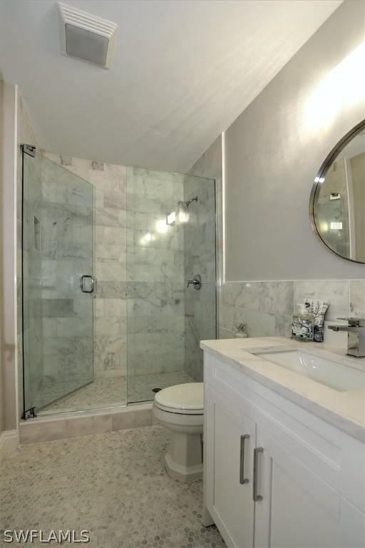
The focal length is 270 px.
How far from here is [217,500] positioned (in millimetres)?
1129

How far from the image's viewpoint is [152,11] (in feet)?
4.41

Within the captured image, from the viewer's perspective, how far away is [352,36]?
1.21 metres

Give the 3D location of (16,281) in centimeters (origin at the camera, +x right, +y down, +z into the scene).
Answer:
(-116, 5, 190)

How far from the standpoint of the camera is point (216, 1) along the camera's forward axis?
128 centimetres

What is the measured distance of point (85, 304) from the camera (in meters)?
2.85

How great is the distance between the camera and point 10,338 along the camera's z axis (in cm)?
188

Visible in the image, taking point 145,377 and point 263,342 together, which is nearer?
point 263,342

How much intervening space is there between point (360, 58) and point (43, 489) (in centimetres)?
260

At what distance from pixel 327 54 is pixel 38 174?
2.32 meters

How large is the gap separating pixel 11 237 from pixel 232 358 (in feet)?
5.66

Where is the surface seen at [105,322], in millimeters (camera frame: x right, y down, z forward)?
(-865, 551, 3064)

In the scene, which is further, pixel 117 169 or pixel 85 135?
pixel 117 169

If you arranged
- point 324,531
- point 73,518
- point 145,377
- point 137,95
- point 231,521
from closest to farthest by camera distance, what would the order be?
point 324,531, point 231,521, point 73,518, point 137,95, point 145,377

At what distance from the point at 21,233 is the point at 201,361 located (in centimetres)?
177

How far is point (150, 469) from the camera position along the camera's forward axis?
1642 millimetres

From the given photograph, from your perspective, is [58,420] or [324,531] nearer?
[324,531]

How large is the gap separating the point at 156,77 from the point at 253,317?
172 centimetres

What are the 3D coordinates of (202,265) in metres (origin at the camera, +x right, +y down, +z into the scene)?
(0.19, -0.08, 2.54)

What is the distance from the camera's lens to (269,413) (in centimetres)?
80

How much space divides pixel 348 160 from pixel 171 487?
6.21 feet

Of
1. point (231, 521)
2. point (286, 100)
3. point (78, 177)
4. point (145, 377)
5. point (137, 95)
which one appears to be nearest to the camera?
point (231, 521)

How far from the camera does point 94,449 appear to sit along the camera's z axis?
1.84 meters
